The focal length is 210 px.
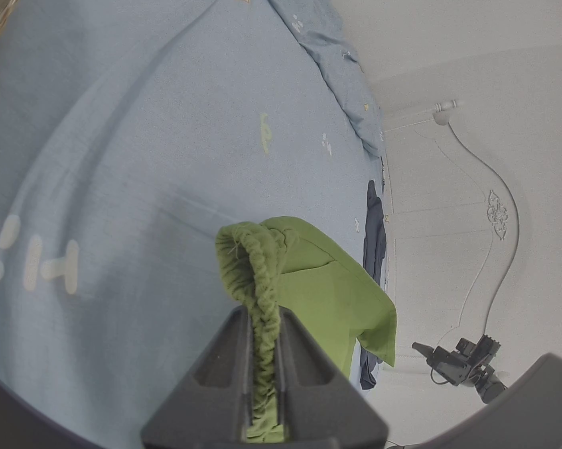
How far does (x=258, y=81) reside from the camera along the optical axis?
0.712ft

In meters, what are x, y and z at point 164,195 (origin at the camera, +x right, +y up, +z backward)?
(-0.076, 0.018, -0.122)

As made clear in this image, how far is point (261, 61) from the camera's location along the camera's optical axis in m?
0.23

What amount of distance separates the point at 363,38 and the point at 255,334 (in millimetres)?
1723

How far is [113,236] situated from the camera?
9.3 cm

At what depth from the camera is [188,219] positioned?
13.7 cm

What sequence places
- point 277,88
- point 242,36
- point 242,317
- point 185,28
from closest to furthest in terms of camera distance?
1. point 242,317
2. point 185,28
3. point 242,36
4. point 277,88

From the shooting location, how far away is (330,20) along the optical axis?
40.6 centimetres

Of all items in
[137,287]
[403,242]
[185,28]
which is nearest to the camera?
[137,287]

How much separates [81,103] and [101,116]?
0.048 feet

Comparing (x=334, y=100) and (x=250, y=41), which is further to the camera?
(x=334, y=100)

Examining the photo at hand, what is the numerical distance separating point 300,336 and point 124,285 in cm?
9.9

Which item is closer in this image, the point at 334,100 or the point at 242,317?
the point at 242,317

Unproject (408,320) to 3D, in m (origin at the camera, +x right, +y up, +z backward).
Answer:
(0.559, -0.432, -0.803)

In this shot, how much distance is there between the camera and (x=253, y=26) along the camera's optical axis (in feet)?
0.71

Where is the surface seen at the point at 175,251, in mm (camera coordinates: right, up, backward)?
(-70, -20, -128)

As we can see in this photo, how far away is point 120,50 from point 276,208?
0.20m

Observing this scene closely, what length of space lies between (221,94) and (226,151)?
6.0 cm

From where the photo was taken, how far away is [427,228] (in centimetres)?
87.0

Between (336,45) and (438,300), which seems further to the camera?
(438,300)

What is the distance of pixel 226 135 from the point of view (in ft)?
0.56

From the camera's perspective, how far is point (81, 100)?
0.07m

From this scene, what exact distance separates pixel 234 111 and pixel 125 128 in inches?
4.41
